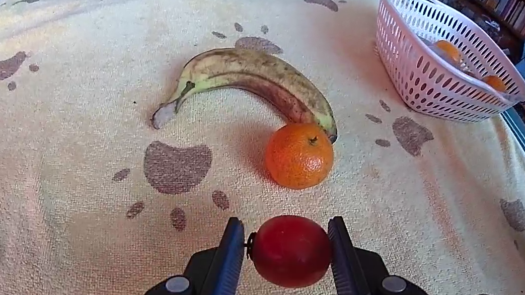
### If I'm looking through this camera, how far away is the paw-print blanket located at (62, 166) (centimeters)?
Approximately 15.4 centimeters.

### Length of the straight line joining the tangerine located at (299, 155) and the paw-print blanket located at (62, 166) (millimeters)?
About 145 millimeters, straight-line.

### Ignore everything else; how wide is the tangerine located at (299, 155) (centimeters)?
Just about 4.0 centimeters.

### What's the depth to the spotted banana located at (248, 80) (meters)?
Close to 0.220 meters.

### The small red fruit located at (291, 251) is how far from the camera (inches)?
4.1 inches or so.

